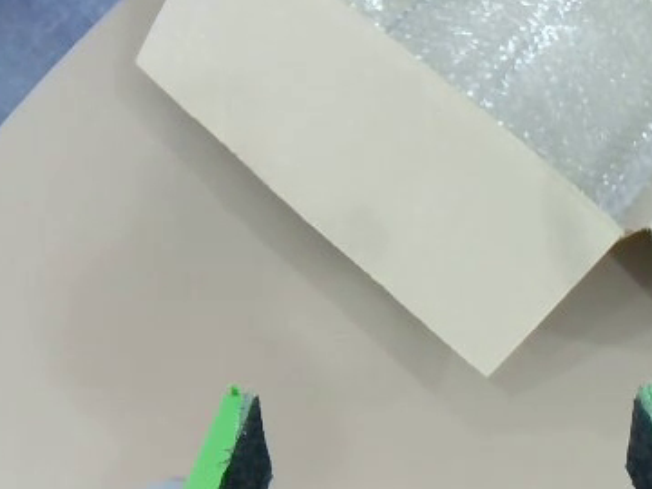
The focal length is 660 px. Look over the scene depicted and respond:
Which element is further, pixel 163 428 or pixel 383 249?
pixel 163 428

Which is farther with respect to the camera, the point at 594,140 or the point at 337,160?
the point at 594,140

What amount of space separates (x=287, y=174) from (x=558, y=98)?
20.7 centimetres

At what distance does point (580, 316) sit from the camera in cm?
43.9

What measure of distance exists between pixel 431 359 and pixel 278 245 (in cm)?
13.5

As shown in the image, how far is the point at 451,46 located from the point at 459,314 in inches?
8.05

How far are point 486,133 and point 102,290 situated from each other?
0.300 m

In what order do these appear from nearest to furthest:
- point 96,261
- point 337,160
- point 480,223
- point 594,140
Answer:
point 480,223 → point 337,160 → point 594,140 → point 96,261

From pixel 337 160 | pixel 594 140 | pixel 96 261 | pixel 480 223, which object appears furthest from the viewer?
pixel 96 261

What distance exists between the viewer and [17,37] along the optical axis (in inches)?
60.87

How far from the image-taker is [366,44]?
15.15 inches

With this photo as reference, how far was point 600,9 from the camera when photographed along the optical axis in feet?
1.520

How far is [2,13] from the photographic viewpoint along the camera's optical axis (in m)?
1.566

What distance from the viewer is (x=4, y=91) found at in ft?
4.986

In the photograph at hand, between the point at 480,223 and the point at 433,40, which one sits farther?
the point at 433,40

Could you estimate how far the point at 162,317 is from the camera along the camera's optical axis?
46.9 cm

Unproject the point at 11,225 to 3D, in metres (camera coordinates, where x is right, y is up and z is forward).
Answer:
(-0.256, 0.014, 0.494)

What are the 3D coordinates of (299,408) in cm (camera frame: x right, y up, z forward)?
(-2.0, -11.4, 44.9)

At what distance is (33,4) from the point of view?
5.116 feet

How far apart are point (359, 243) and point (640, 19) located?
0.953 feet

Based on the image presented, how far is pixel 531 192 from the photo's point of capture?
1.190 ft

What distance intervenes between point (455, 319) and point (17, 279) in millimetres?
338

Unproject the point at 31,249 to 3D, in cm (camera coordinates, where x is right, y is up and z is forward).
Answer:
(-23.5, -0.5, 48.8)
